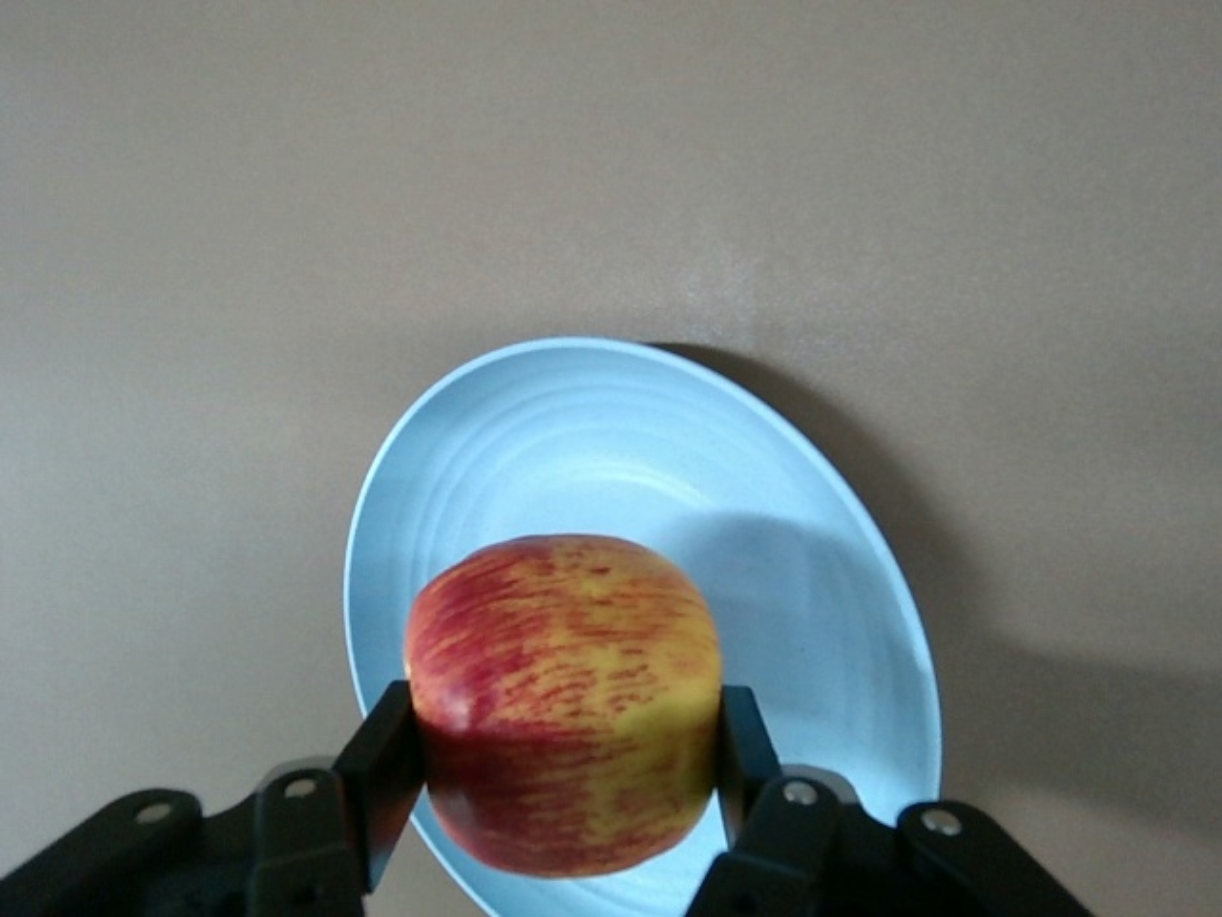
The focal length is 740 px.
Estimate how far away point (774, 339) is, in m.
0.197
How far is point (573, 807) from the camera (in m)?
0.128
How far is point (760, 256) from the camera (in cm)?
19.7
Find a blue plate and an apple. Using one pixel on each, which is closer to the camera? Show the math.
Blue plate: pixel (821, 575), depth ≈ 18.7 cm
Apple: pixel (568, 702), depth ≈ 12.8 cm
Comparison: 12.8 < 18.7
Answer: apple
